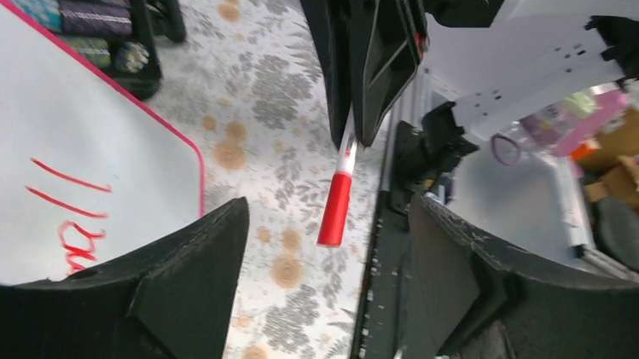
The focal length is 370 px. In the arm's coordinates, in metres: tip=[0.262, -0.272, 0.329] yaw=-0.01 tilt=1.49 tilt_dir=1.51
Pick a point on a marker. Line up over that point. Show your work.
Marker: at (338, 200)
Going straight down, the gripper lands at: (183, 328)
Offset right in the image: about 0.023 m
Offset up in the image: about 0.022 m
Image right, in the arm's axes = (cos(yaw), sin(yaw)) = (cos(-0.01), sin(-0.01)) = (1.000, -0.010)
Image up, in the arm's axes = (-sin(yaw), cos(yaw)) = (0.010, 1.000)
Move = offset right * image right + offset up * image up = 0.023 * (1.000, -0.010) + 0.022 * (0.010, 1.000) = (0.023, 0.022) m
Target = tip + move = (0.262, -0.272) + (0.023, 0.022) = (0.285, -0.250) m
Distance to move = sqrt(0.023^2 + 0.022^2) = 0.032 m
Lined up already (within 0.02 m)? 0.032 >= 0.02, so no
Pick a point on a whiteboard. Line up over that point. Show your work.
Whiteboard: at (86, 171)
Going straight down, the gripper lands at: (183, 328)
Offset right in the image: about -0.113 m
Offset up in the image: about 0.076 m
Image right, in the arm's axes = (cos(yaw), sin(yaw)) = (cos(-0.01), sin(-0.01)) = (1.000, -0.010)
Image up, in the arm's axes = (-sin(yaw), cos(yaw)) = (0.010, 1.000)
Move = offset right * image right + offset up * image up = -0.113 * (1.000, -0.010) + 0.076 * (0.010, 1.000) = (-0.112, 0.077) m
Target = tip + move = (0.262, -0.272) + (-0.112, 0.077) = (0.150, -0.195) m
Distance to move = sqrt((-0.112)^2 + 0.077^2) = 0.136 m
Lined up already (within 0.02 m)? 0.136 >= 0.02, so no
